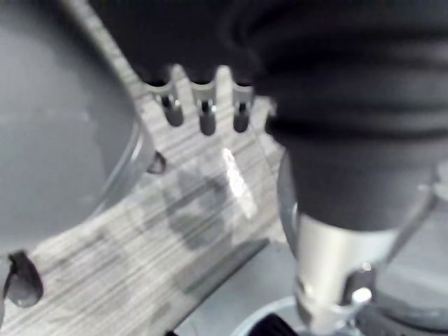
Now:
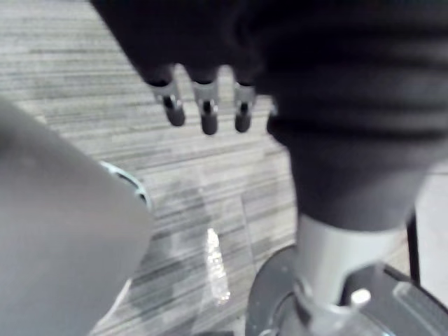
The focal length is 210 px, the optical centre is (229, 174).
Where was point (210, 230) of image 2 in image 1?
[224, 150]
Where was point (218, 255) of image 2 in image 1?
[238, 172]
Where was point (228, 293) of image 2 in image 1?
[255, 206]
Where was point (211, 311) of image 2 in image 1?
[244, 224]
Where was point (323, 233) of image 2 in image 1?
on the gripper
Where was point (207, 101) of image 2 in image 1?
on the gripper
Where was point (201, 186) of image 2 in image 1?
hidden
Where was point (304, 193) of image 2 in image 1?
on the gripper
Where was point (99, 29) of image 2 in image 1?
out of view
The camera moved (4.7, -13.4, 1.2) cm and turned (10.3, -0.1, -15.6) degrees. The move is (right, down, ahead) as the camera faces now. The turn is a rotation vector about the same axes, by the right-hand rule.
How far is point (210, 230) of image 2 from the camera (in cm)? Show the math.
Match in image 1: (224, 150)
Lens distortion: small
With the camera's turn undone = (224, 150) rotated by (-10.3, 0.1, 15.6) degrees = (226, 187)
Disparity in y = 187 - 230 = -43 px
Pixels from centre = 187 - 174 = 13 px
Depth = (focal length * move down - pixels from centre * move ahead) / disparity = (210 * (-13.4) - 13 * 1.2) / (-43) = (-2814 - 15.6) / (-43) = -2829.6 / (-43) = 65.8 cm
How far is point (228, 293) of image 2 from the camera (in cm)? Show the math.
Match in image 1: (255, 206)
Lens distortion: small
With the camera's turn undone = (255, 206) rotated by (-10.3, 0.1, 15.6) degrees = (241, 252)
Disparity in y = 252 - 293 = -41 px
Pixels from centre = 252 - 174 = 78 px
Depth = (focal length * move down - pixels from centre * move ahead) / disparity = (210 * (-13.4) - 78 * 1.2) / (-41) = (-2814 - 93.6) / (-41) = -2907.6 / (-41) = 70.9 cm
